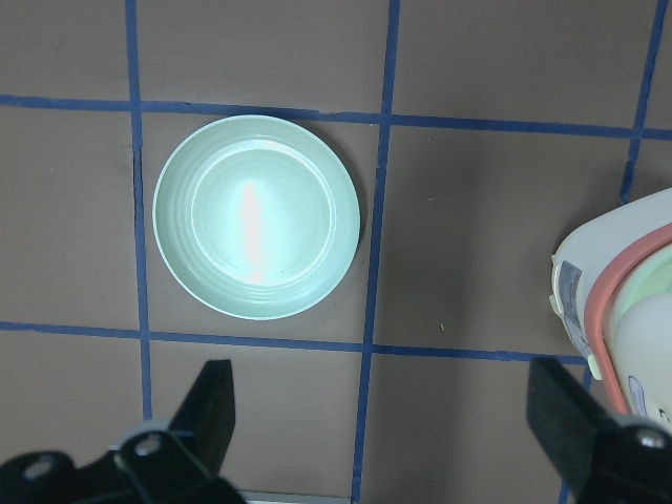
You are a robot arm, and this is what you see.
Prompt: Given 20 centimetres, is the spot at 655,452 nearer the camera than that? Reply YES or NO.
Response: YES

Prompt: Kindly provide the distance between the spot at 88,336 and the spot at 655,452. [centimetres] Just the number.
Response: 53.5

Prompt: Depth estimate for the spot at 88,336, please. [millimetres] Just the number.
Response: 515

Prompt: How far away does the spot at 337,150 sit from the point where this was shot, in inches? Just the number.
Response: 18.8

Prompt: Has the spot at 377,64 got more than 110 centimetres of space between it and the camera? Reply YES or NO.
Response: NO

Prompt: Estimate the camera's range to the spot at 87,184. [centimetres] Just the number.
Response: 48.7

